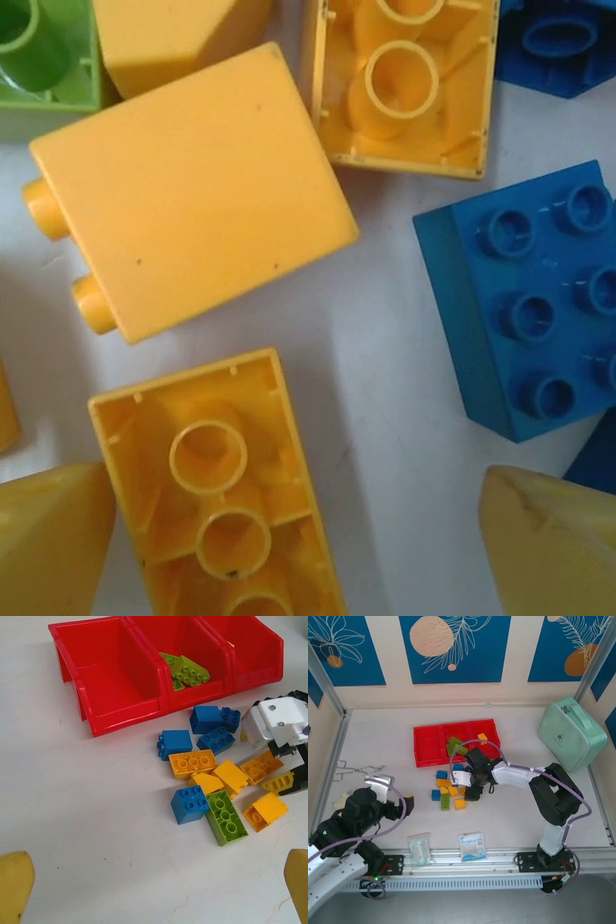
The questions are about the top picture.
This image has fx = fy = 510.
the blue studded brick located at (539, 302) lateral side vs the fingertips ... right
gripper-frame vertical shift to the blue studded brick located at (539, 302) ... 3.1 centimeters up
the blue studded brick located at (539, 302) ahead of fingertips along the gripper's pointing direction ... 1.7 centimeters
